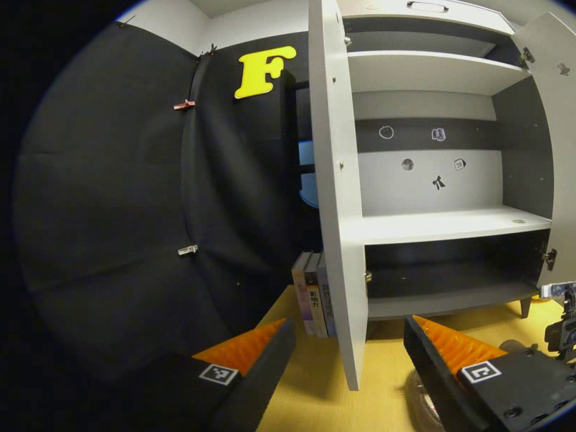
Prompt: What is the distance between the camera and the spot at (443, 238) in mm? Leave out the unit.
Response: 352

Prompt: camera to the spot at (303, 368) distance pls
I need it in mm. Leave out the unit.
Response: 415

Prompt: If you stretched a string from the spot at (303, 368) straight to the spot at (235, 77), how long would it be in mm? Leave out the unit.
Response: 1272

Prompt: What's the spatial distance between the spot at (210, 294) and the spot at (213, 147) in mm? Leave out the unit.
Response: 765

